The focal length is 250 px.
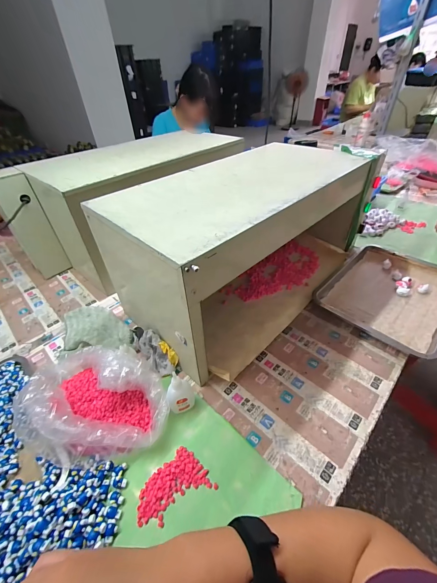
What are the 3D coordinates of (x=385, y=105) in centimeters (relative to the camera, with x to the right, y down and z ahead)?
(97.9, -109.0, 148.9)

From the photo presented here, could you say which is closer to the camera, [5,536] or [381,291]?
[5,536]

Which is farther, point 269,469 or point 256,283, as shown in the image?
point 256,283

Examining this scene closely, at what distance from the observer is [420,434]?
100.0cm

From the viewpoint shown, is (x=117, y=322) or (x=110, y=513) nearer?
(x=110, y=513)

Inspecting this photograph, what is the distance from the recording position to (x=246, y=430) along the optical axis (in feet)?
1.365

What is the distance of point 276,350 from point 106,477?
1.178 ft

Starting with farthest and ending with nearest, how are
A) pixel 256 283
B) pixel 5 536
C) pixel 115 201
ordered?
pixel 256 283, pixel 115 201, pixel 5 536

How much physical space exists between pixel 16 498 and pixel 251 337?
0.443 m

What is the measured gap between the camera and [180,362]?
50.1cm

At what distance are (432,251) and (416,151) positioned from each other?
3.291 ft

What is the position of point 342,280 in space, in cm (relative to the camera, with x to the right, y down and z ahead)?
(33.6, -2.9, 68.5)

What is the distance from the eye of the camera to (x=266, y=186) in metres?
0.497

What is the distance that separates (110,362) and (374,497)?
1.041 metres

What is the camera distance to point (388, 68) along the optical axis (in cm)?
138.1

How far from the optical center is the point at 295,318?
0.596 metres

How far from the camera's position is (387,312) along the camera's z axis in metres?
0.594

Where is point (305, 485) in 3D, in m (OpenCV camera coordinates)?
(0.122, 0.272, 0.356)

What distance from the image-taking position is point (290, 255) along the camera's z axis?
777mm

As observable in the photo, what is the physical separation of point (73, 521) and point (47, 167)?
74.1 centimetres

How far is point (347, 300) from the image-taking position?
24.77 inches

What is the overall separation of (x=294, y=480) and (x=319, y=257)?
0.590 meters

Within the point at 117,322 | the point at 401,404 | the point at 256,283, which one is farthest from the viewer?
the point at 401,404
